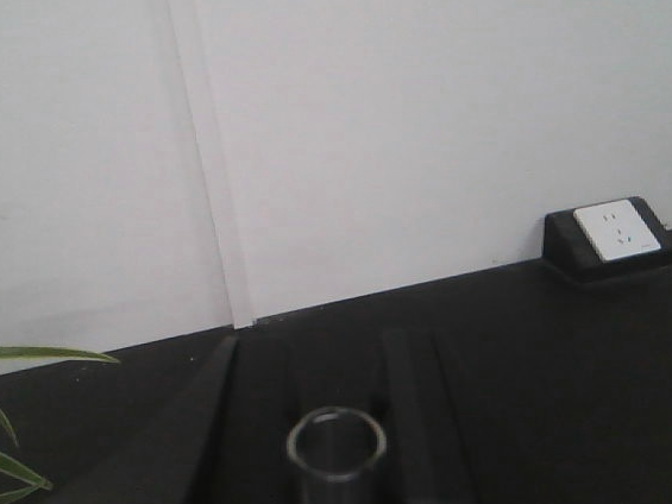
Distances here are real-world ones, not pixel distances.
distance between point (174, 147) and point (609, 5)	0.56 m
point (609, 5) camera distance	0.73 m
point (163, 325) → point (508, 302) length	0.44 m
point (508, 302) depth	0.76 m
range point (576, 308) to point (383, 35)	0.41 m
